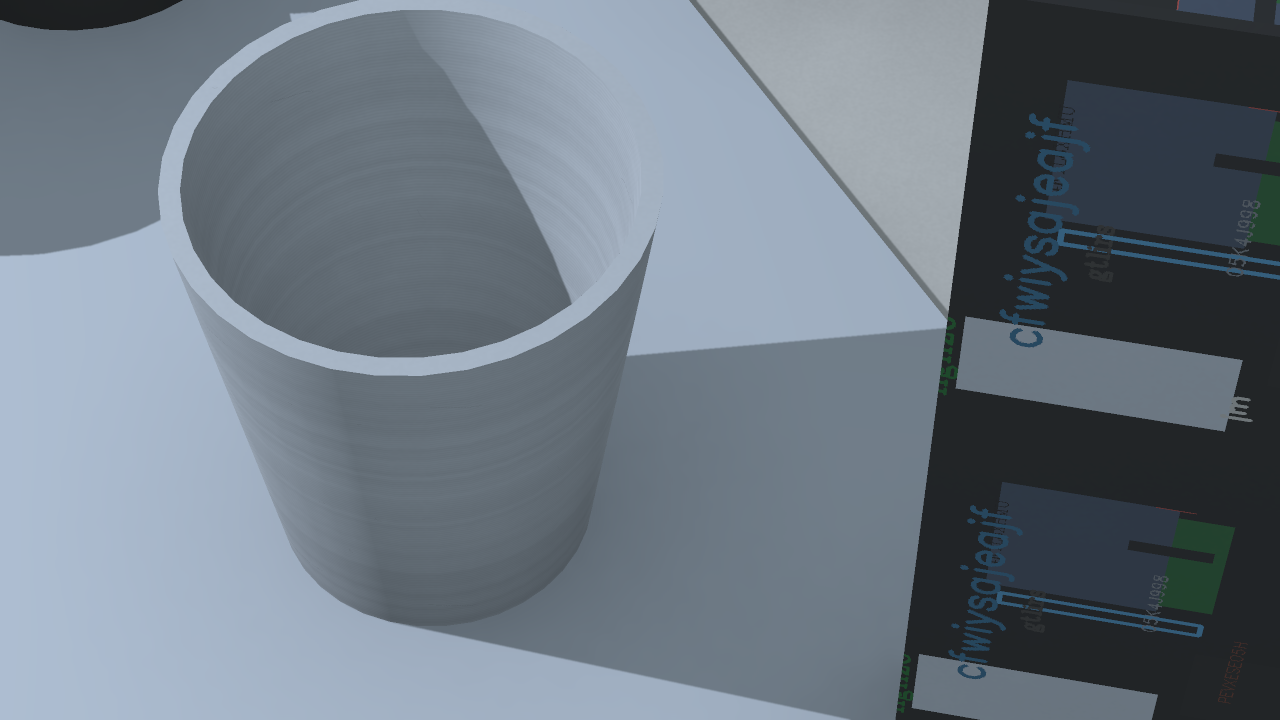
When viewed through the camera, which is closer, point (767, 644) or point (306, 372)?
point (306, 372)

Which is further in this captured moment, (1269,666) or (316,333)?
(316,333)

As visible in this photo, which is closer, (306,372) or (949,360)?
(949,360)

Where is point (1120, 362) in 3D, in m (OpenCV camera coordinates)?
(0.054, 0.000, 0.354)

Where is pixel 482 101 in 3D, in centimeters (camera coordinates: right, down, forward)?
(-2.3, -3.8, 46.1)

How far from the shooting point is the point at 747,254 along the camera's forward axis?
1.712 ft

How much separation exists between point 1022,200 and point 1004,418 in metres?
0.038

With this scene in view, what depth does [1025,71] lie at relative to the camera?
1.053ft

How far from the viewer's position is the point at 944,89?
21.58 inches

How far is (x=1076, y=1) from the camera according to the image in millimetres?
312

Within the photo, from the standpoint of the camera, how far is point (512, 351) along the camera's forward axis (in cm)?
41.3

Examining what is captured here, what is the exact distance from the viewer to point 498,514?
1.475 feet

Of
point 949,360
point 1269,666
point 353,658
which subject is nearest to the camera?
point 949,360

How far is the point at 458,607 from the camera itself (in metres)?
0.472

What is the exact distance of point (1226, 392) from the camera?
355 millimetres

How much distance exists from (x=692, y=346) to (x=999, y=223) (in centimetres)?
17.3

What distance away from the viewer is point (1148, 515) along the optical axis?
1.232 feet

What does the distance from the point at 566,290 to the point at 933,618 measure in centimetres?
9.8

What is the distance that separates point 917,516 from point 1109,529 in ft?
0.364

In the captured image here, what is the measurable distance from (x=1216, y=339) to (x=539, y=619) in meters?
0.157

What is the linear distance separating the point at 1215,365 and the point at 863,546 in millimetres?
141

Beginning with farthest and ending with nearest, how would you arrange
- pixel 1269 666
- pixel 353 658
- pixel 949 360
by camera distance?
pixel 353 658 > pixel 1269 666 > pixel 949 360

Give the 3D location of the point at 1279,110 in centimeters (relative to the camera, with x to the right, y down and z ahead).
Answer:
(6.5, -2.5, 31.8)
